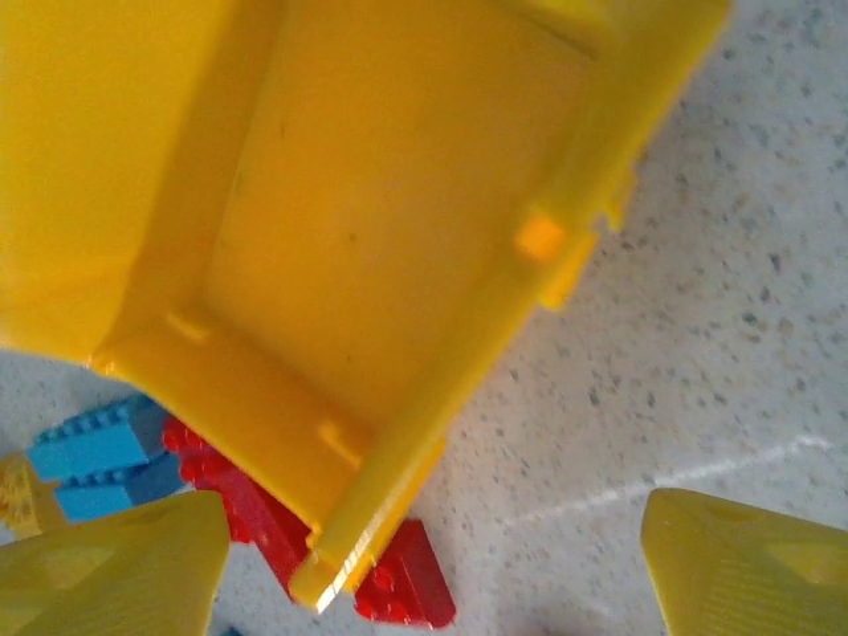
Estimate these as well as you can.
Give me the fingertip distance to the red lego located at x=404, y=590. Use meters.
0.121 meters

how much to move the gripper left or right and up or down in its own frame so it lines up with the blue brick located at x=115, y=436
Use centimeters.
Left by 13.3 centimeters / down by 6.7 centimeters

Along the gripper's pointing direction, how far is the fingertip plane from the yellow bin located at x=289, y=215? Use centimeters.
10.5 centimeters

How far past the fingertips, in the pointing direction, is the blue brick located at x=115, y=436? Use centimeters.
10.5 centimeters

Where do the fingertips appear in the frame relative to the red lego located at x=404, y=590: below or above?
Above

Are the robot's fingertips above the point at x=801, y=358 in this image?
No

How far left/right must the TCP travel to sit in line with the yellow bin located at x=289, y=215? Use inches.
Left by 1.9 inches

